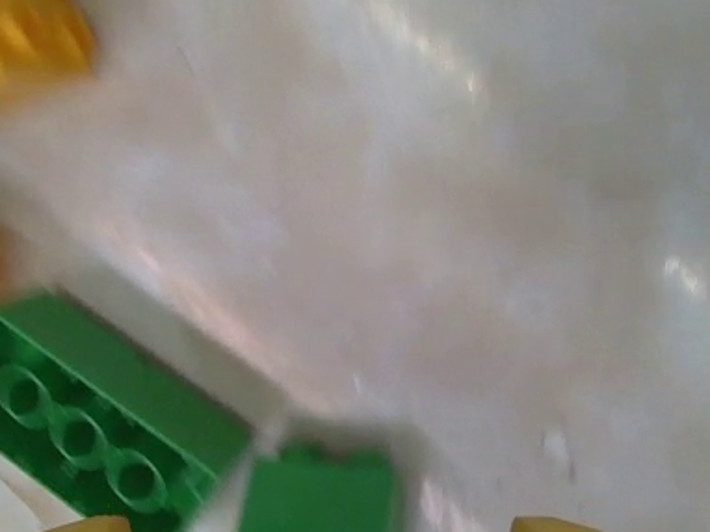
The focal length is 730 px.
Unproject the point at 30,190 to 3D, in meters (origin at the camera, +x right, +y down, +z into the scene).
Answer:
(-0.079, -0.018, 0.174)

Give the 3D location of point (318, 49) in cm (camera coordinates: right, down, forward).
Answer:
(-0.8, -4.4, 15.0)

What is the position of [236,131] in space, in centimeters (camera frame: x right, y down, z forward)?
(-2.6, -2.9, 15.8)

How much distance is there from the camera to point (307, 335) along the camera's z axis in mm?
164

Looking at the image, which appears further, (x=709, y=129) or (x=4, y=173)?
(x=4, y=173)

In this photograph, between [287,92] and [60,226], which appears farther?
[60,226]

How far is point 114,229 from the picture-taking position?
17.0 cm

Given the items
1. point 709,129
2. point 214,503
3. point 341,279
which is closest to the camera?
point 709,129

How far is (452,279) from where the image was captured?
15.3 centimetres

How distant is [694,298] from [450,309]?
4.7 centimetres

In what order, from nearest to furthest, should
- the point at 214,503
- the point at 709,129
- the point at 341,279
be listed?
the point at 709,129 < the point at 341,279 < the point at 214,503

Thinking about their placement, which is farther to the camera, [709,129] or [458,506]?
[458,506]

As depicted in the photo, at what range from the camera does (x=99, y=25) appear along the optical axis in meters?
0.161

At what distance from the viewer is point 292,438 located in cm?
17.0

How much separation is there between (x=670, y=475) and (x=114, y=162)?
5.43 inches

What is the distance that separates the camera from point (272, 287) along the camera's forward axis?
6.44 inches

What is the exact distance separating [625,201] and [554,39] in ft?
0.109

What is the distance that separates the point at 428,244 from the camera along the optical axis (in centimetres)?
15.3

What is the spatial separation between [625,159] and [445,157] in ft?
0.111

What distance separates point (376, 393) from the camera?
0.163 m

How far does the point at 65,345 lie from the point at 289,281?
0.052 m

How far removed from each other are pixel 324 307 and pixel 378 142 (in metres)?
0.038

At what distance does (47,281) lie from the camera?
7.01 inches
